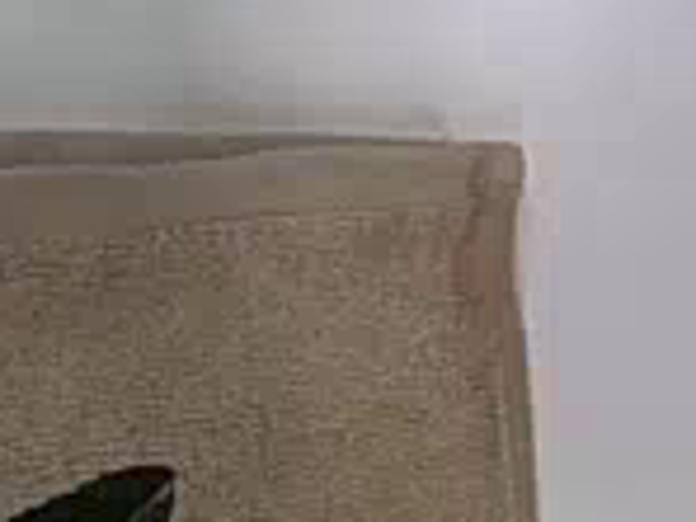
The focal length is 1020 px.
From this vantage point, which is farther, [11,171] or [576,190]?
[576,190]

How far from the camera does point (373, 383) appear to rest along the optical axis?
27.0 cm

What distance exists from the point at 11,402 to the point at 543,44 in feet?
0.550

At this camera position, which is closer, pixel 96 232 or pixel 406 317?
pixel 96 232

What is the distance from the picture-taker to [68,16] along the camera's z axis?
24.9cm

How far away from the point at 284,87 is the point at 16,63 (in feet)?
0.198

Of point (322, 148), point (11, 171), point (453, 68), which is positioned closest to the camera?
point (11, 171)

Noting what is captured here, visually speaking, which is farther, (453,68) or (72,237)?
(453,68)

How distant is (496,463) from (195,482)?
3.13 inches

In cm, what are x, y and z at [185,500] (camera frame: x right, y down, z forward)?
(-3.5, 5.5, 25.2)

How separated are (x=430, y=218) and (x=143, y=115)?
0.074 meters

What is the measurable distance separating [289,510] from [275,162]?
85mm

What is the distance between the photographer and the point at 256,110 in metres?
0.265

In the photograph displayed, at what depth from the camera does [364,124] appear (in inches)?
10.82

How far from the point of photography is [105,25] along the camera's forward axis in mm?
252

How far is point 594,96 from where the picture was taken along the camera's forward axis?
0.302m

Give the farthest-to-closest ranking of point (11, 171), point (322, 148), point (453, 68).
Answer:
point (453, 68)
point (322, 148)
point (11, 171)

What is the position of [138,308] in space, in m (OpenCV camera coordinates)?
(-0.045, 0.010, 0.246)

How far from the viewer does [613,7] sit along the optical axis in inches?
12.01

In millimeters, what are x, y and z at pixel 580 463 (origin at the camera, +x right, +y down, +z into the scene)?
(68, 60, 296)

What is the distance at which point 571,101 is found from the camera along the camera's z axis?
29.8 cm

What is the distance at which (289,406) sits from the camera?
0.262 meters

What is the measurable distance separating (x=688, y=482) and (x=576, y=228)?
90 mm
